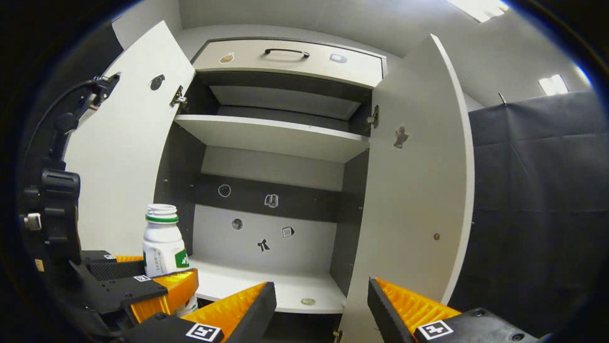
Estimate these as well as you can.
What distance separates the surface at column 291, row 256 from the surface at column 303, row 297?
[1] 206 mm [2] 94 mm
1

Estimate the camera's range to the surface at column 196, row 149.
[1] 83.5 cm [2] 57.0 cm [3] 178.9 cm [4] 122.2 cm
2

